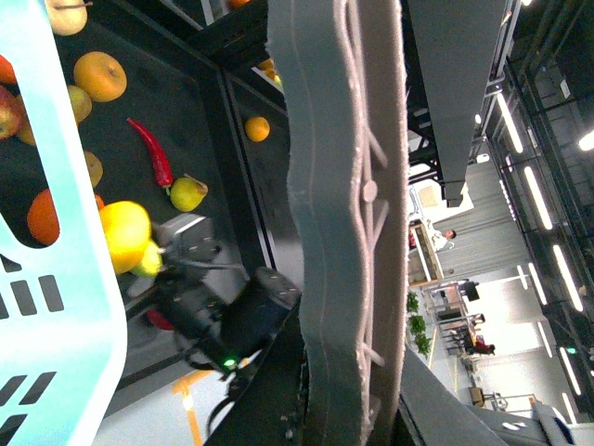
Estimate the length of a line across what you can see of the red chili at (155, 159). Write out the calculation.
Actual size ≈ 13.9 cm
Edges: (138, 121), (168, 185)
Size in the image = √((168 − 138)² + (185 − 121)²) = 71 px
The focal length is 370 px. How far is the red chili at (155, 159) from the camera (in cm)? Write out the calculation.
Depth = focal length × actual size ÷ size in the image = 370 × 13.9 ÷ 71 = 72.4 cm
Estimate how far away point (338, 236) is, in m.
0.063
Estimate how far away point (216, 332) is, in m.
0.388
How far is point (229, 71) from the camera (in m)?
1.072
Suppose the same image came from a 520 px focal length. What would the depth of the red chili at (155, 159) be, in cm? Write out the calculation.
Depth = focal length × actual size ÷ size in the image = 520 × 13.9 ÷ 71 = 101.8 cm
